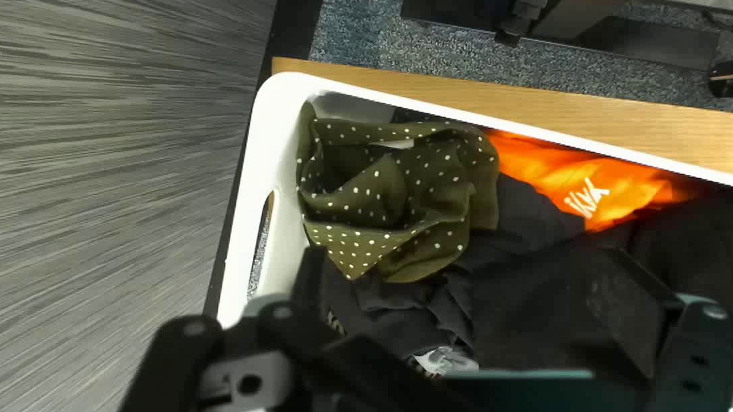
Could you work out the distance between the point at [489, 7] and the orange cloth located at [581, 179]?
0.807 m
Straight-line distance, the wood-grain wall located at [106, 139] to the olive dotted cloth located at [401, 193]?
0.395 m
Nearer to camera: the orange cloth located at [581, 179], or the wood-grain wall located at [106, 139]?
the orange cloth
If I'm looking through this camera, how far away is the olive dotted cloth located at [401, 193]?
0.406 m
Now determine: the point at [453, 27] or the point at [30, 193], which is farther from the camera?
the point at [453, 27]
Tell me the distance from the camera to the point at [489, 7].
1.079 m
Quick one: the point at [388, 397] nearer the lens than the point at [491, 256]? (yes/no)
yes
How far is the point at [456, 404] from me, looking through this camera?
0.077 m
